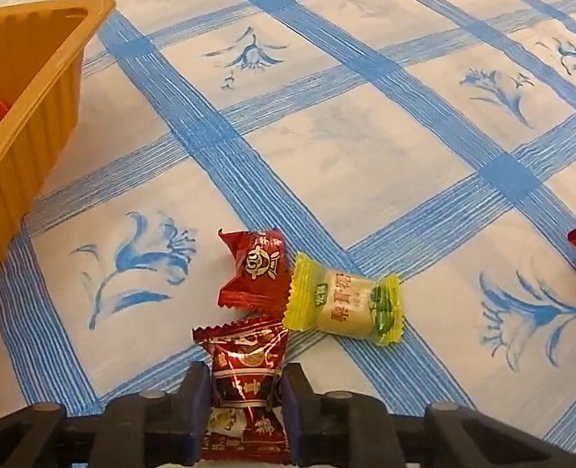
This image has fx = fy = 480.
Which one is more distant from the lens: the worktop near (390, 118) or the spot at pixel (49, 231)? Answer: The worktop near (390, 118).
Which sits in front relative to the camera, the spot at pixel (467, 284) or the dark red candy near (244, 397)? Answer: The dark red candy near (244, 397).
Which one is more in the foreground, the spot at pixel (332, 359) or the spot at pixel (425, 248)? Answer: The spot at pixel (332, 359).
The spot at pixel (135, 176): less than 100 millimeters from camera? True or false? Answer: False.
